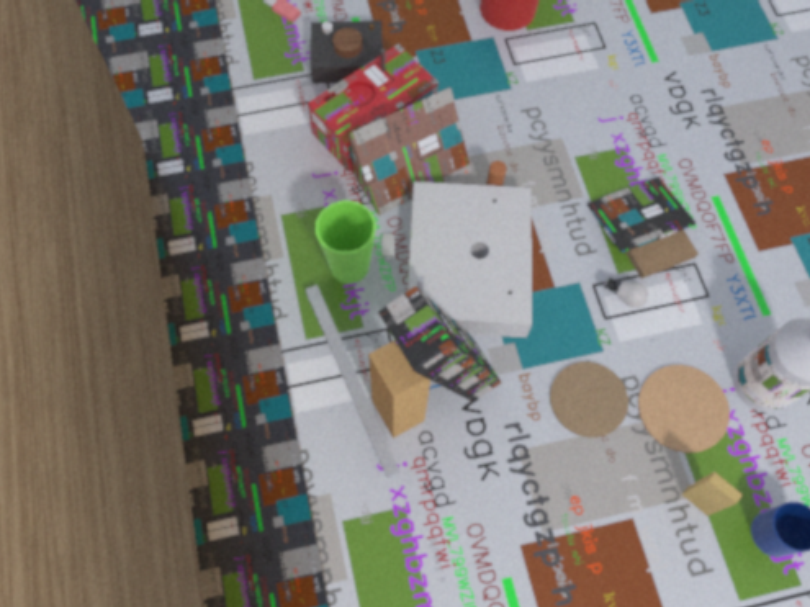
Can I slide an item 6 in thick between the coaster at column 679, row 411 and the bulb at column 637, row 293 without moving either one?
no
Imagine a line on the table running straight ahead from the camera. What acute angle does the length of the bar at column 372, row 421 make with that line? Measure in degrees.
26
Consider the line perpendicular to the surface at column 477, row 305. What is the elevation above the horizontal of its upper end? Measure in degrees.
90
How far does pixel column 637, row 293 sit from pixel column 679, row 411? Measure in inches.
5
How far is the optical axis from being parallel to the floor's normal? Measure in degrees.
23
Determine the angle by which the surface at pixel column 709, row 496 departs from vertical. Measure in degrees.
0
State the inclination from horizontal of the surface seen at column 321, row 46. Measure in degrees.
0
